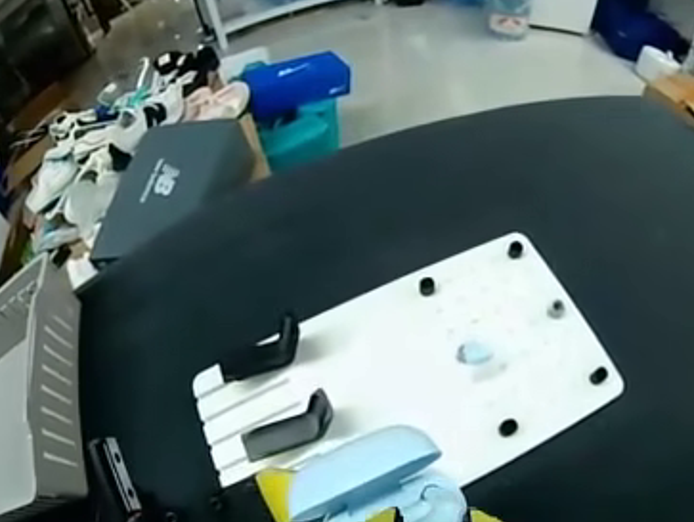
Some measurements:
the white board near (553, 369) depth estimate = 10 inches
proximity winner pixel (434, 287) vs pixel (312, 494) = pixel (312, 494)
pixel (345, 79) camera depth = 50 inches
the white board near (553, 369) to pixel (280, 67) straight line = 52 inches
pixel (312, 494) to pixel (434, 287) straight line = 9 inches
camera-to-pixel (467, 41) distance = 83 inches
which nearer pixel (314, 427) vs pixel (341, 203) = pixel (314, 427)
